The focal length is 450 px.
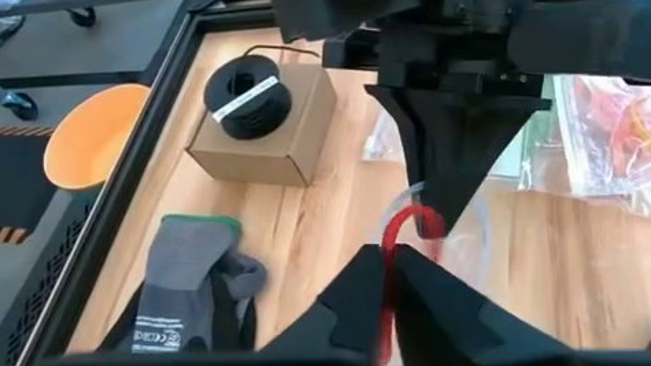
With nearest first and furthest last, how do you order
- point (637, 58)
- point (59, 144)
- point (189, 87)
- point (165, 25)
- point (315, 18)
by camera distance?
point (637, 58)
point (315, 18)
point (189, 87)
point (59, 144)
point (165, 25)

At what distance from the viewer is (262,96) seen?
364 mm

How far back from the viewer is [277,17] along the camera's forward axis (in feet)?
0.54

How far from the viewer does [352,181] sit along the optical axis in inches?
15.64

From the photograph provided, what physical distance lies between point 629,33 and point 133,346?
0.37 m

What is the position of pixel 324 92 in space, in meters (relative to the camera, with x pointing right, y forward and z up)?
(-0.001, 0.418, 0.084)

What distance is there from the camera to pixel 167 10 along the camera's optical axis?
85.32 inches

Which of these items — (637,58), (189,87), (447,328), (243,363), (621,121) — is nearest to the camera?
(243,363)

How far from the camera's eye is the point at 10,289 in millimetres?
1535

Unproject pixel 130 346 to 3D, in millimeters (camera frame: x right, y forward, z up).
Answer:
(-153, 354, -129)

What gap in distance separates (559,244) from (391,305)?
10.88 inches

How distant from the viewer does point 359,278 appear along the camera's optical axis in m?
0.08

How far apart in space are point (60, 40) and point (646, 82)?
2.68 meters

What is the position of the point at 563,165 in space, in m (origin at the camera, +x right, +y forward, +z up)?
(0.182, 0.329, 0.014)

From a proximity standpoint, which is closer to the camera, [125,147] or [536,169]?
[536,169]

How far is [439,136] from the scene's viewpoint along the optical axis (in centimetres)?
18.9

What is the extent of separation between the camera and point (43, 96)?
208.3 centimetres

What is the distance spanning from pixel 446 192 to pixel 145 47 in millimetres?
2145

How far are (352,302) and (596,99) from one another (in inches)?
13.76

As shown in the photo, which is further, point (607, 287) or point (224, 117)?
point (224, 117)

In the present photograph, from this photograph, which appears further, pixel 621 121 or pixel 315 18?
pixel 621 121

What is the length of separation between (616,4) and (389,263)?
0.09 m

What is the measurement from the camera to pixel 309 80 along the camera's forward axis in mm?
406
